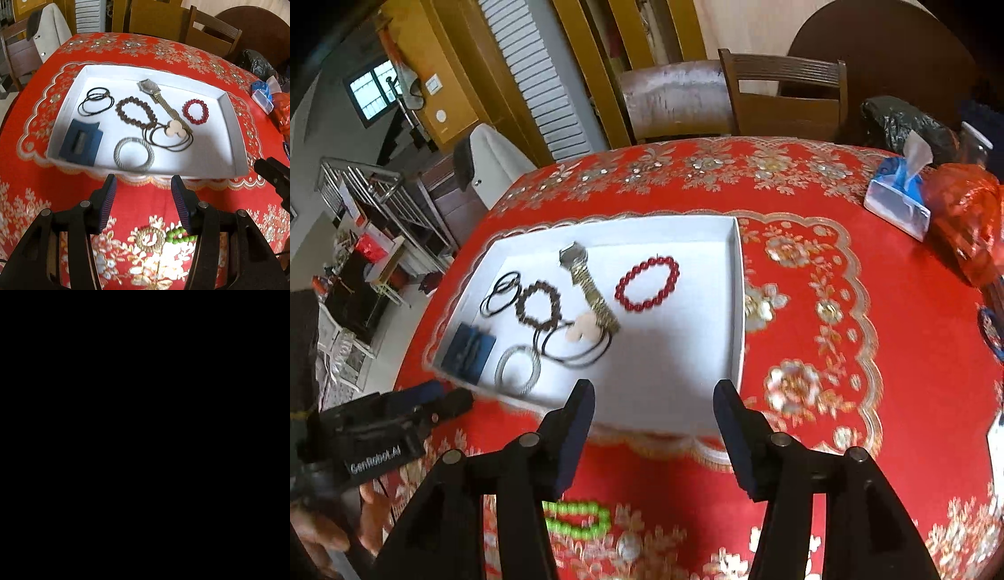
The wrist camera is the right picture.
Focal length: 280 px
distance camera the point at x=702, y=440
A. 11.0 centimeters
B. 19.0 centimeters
B. 19.0 centimeters
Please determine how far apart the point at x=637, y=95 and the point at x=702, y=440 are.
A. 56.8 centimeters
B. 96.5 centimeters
B. 96.5 centimeters
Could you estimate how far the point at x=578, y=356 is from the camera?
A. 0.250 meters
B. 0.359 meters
A. 0.250 meters
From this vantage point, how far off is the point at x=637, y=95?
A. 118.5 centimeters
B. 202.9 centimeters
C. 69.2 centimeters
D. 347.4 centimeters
C. 69.2 centimeters
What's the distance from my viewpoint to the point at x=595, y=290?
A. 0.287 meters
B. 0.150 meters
A. 0.287 meters
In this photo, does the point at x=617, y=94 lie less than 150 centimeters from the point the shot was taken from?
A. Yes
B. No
A. Yes
